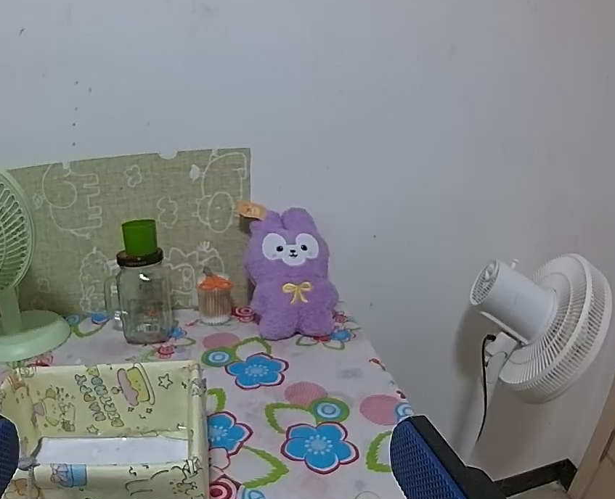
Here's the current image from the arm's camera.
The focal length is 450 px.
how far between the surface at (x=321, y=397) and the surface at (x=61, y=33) The surface at (x=321, y=397) and the surface at (x=61, y=33) are 71.6 centimetres apart.
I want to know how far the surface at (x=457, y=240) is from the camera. Looking through the camera, the surface at (x=457, y=240) is about 88.5 centimetres away.
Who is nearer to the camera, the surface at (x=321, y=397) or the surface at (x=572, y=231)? Of the surface at (x=321, y=397) and the surface at (x=572, y=231), the lower depth value goes to the surface at (x=321, y=397).
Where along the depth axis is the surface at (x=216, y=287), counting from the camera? From the viewpoint of this photo, the surface at (x=216, y=287) is 69.9 centimetres away.
